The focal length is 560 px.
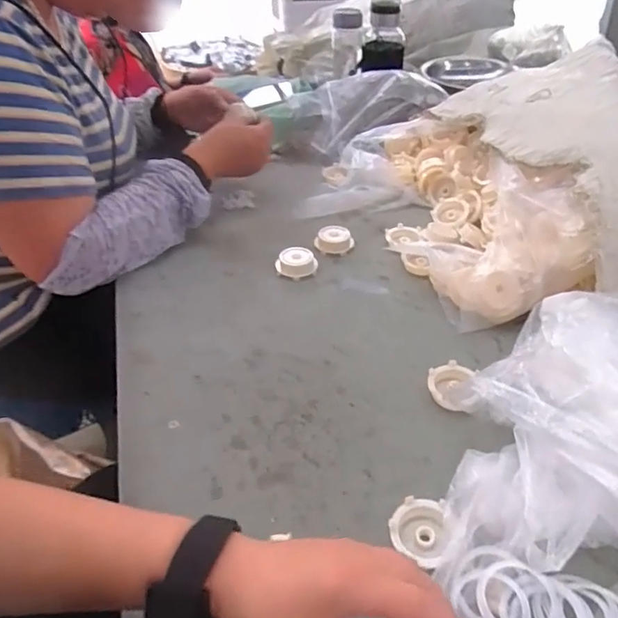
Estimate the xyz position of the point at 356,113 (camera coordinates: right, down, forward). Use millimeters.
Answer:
(92, -366, 1017)

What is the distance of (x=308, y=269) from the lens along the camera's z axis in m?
0.736

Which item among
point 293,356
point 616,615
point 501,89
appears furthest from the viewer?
point 501,89

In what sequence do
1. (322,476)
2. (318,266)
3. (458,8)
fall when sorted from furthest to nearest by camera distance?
(458,8) → (318,266) → (322,476)

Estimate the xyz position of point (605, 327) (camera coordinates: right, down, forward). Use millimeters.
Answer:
(229, 14, 412)

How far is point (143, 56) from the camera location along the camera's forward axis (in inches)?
60.82

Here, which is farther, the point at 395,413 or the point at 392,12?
the point at 392,12

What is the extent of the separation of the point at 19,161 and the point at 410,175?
556 millimetres

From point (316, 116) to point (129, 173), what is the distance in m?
0.425

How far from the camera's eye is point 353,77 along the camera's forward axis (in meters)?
1.068

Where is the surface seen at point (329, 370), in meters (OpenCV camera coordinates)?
(0.025, 0.064, 0.595)

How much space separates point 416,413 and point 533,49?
3.598 feet

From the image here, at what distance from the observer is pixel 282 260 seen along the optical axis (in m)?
0.744

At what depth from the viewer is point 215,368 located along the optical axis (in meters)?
0.607

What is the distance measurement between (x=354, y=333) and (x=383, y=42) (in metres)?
0.833

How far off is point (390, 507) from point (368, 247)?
16.15 inches

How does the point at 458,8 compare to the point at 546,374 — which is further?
the point at 458,8

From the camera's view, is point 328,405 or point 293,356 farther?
point 293,356

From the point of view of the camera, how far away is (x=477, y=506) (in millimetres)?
421

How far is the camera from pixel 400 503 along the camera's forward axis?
17.84 inches

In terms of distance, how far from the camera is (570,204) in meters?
0.618

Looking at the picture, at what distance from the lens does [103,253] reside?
2.332 ft

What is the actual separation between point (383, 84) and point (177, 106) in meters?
0.380
